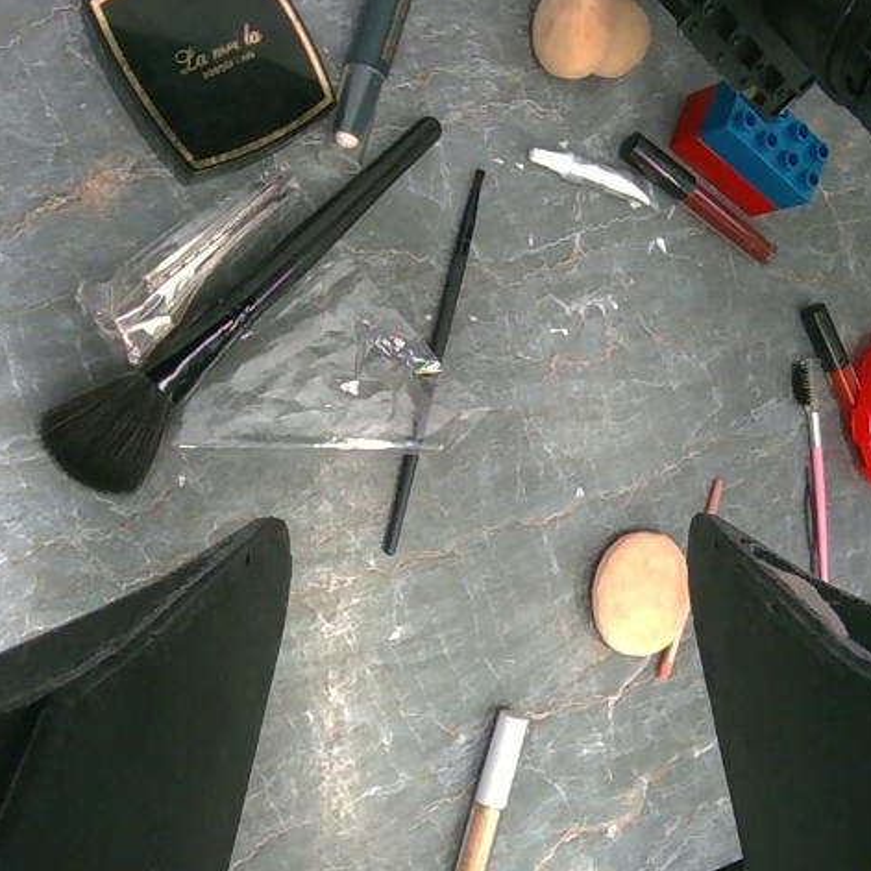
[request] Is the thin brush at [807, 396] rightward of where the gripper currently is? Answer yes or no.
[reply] yes
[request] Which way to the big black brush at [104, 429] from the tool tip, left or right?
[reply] left
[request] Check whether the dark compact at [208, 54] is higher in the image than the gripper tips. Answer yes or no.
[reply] yes
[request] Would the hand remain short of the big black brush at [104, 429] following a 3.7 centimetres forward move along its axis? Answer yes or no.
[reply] yes
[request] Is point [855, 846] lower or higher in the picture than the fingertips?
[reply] lower
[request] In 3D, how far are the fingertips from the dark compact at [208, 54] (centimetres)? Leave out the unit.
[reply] 20.9
